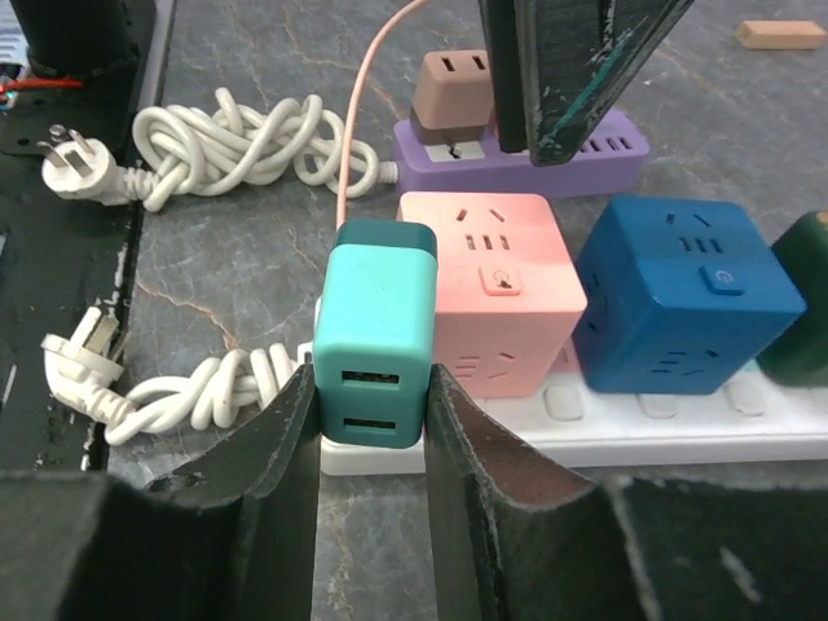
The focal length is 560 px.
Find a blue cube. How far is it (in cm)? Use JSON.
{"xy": [696, 300], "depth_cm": 19.3}
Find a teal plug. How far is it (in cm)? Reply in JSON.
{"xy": [373, 335], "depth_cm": 11.7}
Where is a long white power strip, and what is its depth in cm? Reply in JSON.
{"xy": [758, 421], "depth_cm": 23.6}
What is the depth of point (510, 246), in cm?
20.1
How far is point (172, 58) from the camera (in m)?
0.409
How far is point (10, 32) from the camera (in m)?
0.407
